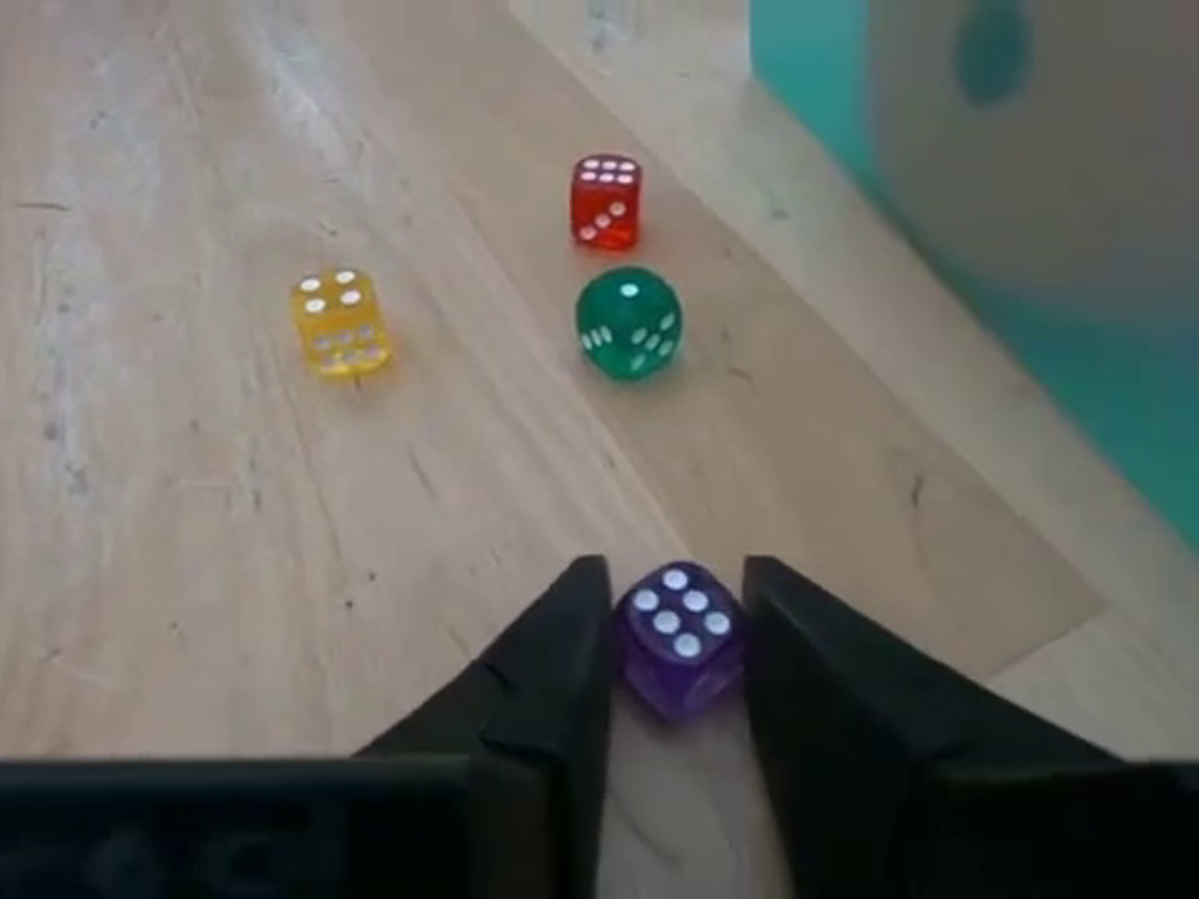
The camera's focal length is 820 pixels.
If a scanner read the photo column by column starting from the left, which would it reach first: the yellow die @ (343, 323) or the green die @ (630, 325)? the yellow die
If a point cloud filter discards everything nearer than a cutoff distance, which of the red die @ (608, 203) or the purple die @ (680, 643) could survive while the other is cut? the red die
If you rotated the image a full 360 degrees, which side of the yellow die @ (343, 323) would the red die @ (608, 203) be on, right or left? right
